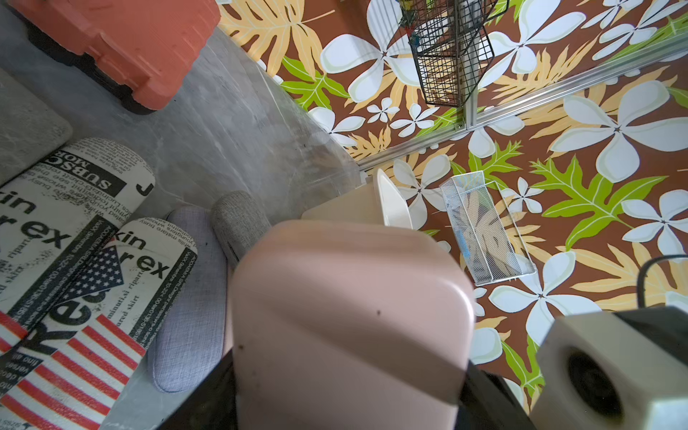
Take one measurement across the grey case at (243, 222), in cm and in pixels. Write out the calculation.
True size ≈ 5.4 cm
Opposite edges: (218, 239), (261, 212)
Size in the image = sqrt((261 - 218)^2 + (239 - 212)^2) = 51 px
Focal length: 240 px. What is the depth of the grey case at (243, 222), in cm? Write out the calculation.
Distance from the camera = focal length * true size / size in the image = 240 * 5.4 / 51 = 25.4 cm
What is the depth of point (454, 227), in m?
0.691
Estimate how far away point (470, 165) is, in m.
0.765
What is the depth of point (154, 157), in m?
0.258
